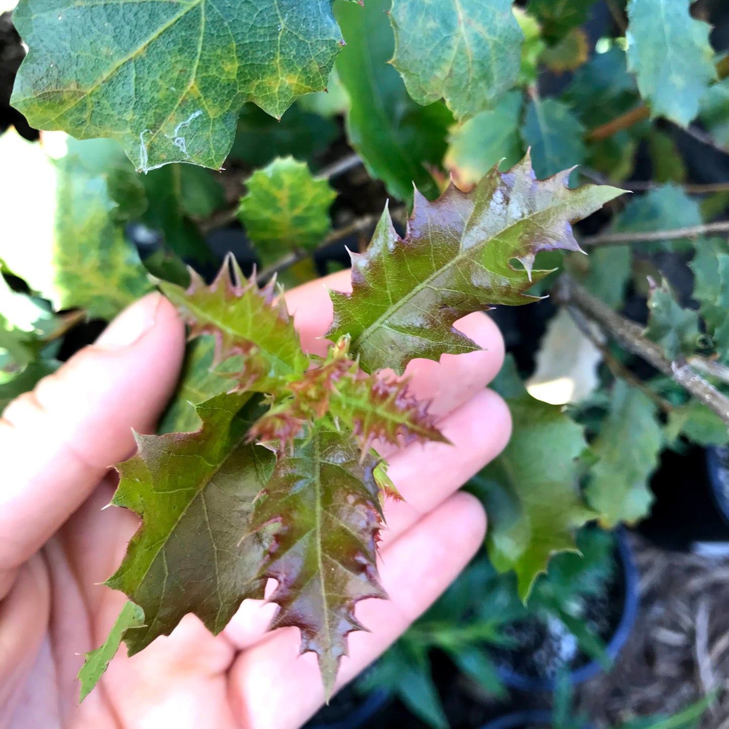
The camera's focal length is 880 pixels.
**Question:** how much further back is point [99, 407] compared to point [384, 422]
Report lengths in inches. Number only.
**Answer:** 2.2

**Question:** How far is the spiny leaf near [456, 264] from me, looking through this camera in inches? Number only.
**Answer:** 7.7

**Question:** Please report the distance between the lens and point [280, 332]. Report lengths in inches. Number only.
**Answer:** 7.7

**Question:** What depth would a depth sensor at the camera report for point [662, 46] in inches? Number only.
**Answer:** 9.0

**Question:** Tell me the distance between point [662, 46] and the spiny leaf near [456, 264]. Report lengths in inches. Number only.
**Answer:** 3.5

